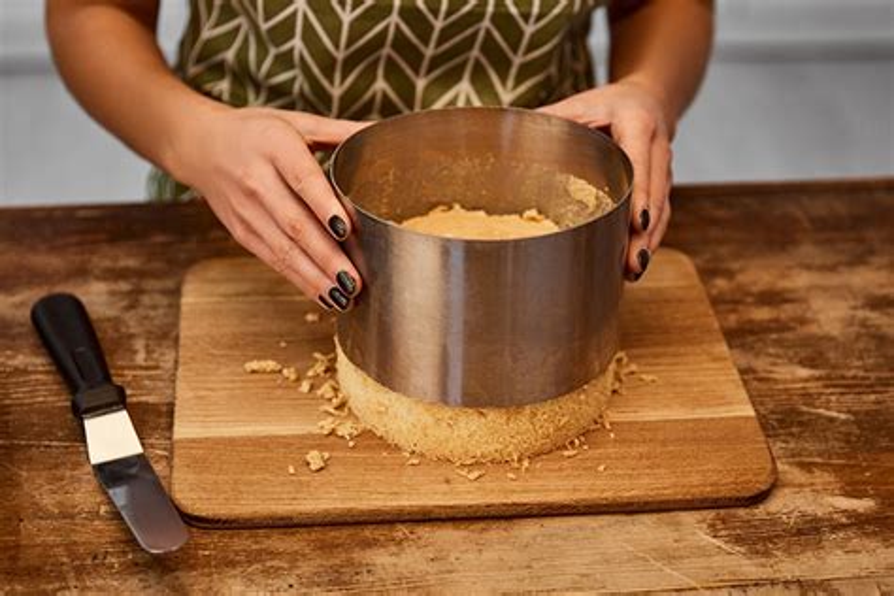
- At what distance from the camera does the offset spatula appear?
- 113.4 cm
- Estimate the distance that separates the offset spatula seen at [108, 425] and the wooden cutting board seen at [376, 481].
- 15.7 cm
- distance camera the wooden cutting board
- 110.9 cm
- Measured from the camera, is pixel [238, 270] farther than pixel [559, 312]?
- Yes
- Give the depth of pixel [23, 263] relative to the camera.
- 130.0 cm
- Say the depth of pixel [779, 427].
- 116.5 cm
- If you stretched a string from pixel [23, 263] straight to pixel [559, 312], how long would it be?
- 39.5 cm
